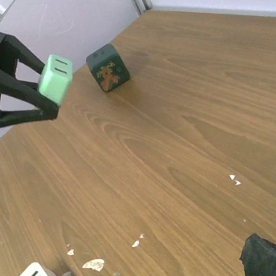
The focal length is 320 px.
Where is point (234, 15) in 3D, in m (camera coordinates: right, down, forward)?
(0.159, -0.204, 0.558)

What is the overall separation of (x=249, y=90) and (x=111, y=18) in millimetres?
445

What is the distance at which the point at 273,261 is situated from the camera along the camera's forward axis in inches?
3.33

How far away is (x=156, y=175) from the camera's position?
38.7 centimetres

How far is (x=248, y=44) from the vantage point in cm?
48.7

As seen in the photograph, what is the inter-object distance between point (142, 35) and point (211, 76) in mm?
245

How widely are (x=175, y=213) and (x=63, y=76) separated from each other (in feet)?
0.603

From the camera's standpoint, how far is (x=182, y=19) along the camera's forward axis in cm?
63.1

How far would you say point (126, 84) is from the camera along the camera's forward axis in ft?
1.834

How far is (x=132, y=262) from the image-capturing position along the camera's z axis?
0.320 meters

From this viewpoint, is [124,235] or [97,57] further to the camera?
[97,57]

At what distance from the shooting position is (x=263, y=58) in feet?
1.482

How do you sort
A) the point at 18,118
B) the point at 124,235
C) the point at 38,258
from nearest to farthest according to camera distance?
the point at 18,118
the point at 124,235
the point at 38,258

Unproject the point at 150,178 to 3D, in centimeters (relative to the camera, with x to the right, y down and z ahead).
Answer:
(1.4, 5.0, 38.8)

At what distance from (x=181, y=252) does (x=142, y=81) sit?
0.316m

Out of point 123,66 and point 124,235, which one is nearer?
point 124,235

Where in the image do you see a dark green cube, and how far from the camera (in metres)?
[107,68], 0.539 metres

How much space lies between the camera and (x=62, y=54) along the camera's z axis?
712 mm
